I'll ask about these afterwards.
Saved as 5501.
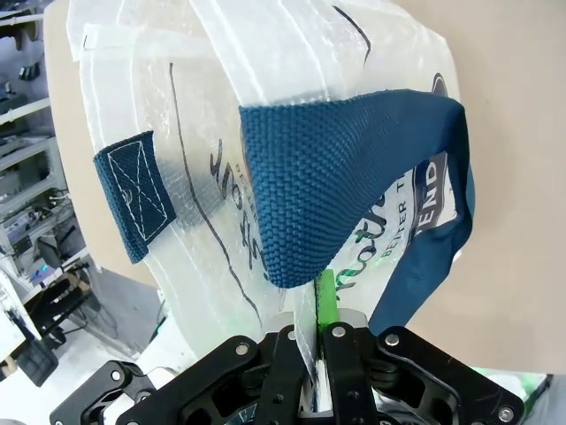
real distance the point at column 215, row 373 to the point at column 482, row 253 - 36.3 cm
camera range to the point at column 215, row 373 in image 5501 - 8.6 cm
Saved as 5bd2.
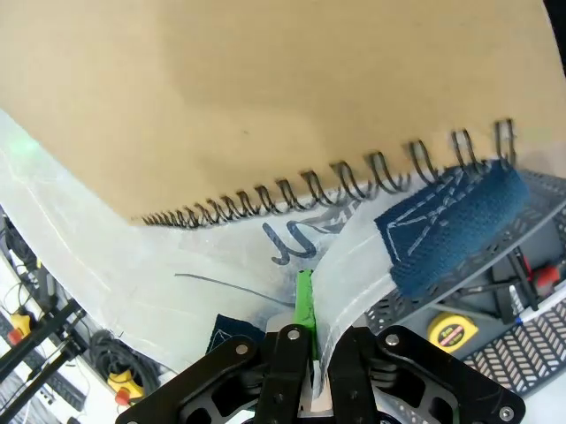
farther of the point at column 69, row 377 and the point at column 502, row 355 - the point at column 69, row 377
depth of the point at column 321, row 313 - 10.6 cm
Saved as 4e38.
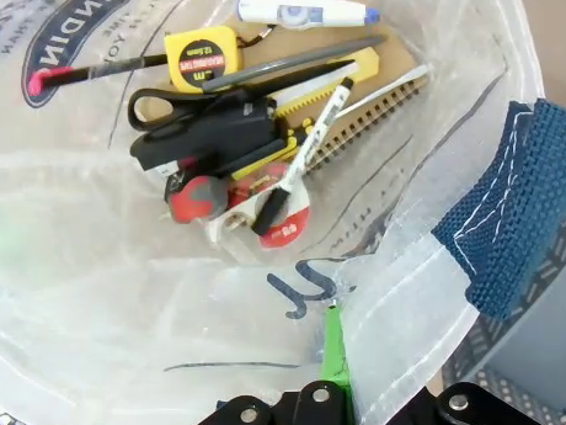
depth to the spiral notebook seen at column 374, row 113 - 31.9 cm
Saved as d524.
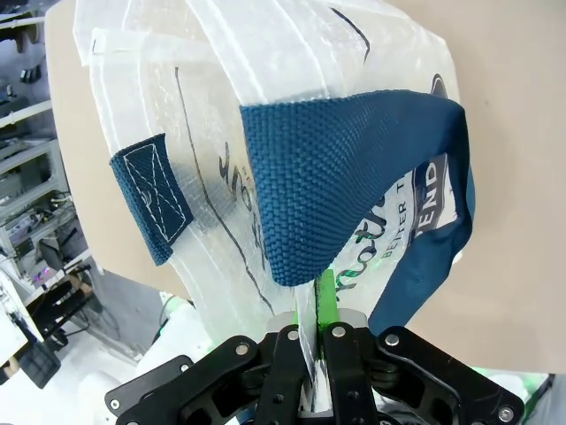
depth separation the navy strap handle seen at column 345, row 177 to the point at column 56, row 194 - 192.2 cm
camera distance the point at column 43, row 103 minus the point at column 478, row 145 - 143.1 cm
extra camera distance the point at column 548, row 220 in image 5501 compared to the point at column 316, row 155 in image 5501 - 21.0 cm
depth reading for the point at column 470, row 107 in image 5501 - 27.3 cm
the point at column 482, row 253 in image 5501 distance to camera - 33.6 cm
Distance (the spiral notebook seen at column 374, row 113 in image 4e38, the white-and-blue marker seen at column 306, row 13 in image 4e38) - 8.9 cm
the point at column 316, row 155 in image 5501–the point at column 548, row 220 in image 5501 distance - 37.0 cm
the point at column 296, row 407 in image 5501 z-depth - 7.2 cm
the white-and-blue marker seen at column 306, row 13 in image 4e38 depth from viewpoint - 29.6 cm
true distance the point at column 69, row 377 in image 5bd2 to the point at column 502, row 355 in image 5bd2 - 116.0 cm
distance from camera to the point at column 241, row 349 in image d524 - 9.7 cm
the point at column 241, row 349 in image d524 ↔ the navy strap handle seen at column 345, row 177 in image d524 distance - 6.2 cm
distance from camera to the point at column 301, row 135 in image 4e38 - 32.7 cm
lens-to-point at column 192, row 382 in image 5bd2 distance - 8.0 cm
